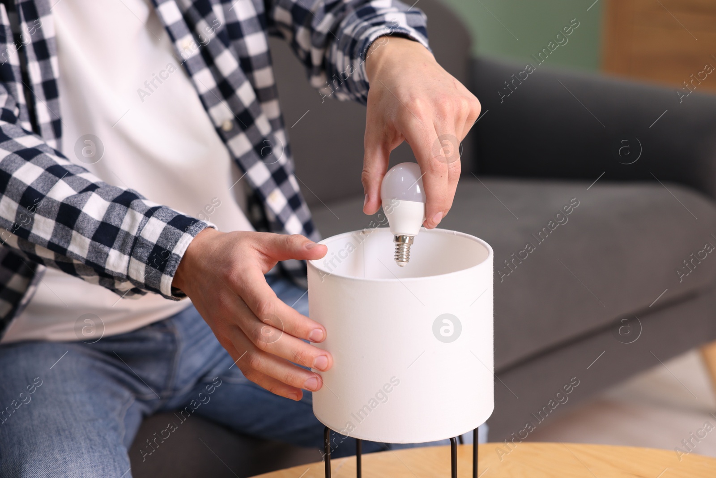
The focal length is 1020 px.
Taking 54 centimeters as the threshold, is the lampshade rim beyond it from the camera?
Yes
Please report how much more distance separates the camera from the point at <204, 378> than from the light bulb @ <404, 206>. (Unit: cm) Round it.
35 centimeters
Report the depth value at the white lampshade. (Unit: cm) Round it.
75 centimeters
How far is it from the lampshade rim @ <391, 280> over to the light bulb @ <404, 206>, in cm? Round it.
9 centimeters
